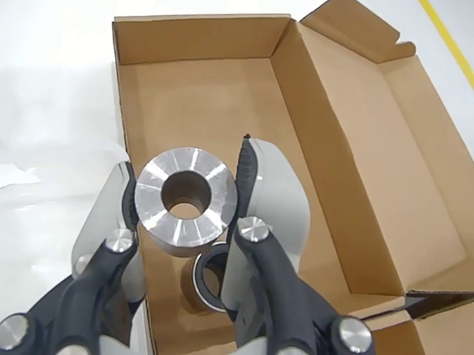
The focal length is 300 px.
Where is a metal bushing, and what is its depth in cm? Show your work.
Position in the image: (183, 236)
Edge pixels: (149, 162), (221, 234)
Size in the image = √((221 − 149)² + (234 − 162)²) = 102 px
Physical size ≈ 3.8 cm
Depth = focal length × physical size / size in the image = 300 × 3.8 / 102 = 11.2 cm
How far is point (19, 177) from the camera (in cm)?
23.7
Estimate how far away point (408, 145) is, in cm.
39.1
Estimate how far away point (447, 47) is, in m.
1.48
